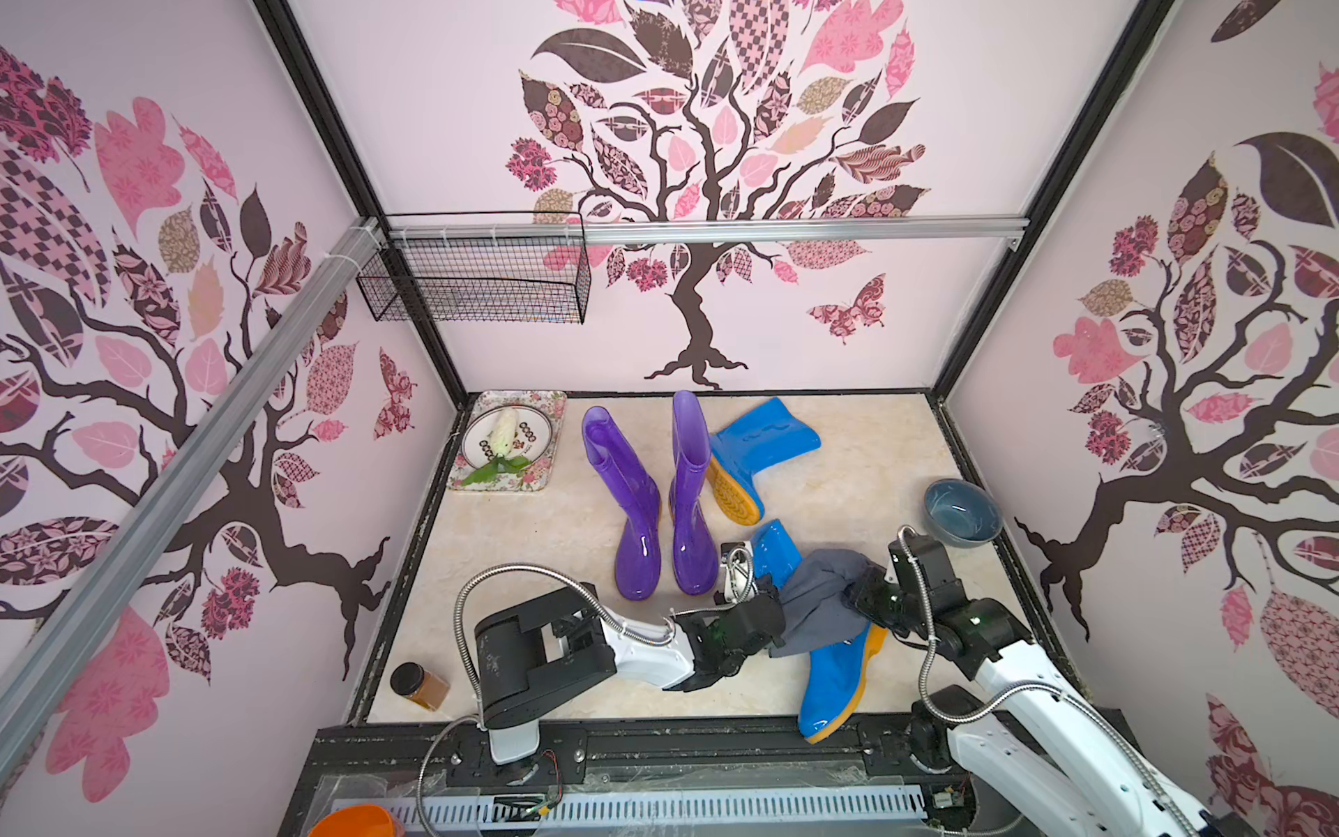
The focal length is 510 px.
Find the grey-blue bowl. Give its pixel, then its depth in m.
(960, 515), 1.004 m
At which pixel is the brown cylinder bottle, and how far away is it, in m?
(420, 686), 0.734 m
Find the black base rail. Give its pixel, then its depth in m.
(406, 761), 0.755 m
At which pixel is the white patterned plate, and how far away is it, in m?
(535, 430), 1.149 m
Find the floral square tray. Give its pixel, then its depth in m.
(512, 440), 1.098 m
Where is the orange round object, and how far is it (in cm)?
(358, 821), 64.2 cm
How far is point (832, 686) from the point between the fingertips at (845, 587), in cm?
15.3
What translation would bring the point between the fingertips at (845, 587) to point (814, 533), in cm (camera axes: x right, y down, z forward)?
-1.0, -6.0, 15.5
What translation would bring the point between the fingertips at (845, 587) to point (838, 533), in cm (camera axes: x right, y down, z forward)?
3.7, -5.9, 15.9
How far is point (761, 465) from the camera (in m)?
1.085
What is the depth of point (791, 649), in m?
0.785
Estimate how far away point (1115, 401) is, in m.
0.783
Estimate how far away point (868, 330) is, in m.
1.167
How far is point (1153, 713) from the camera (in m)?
0.657
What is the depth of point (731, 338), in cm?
117.8
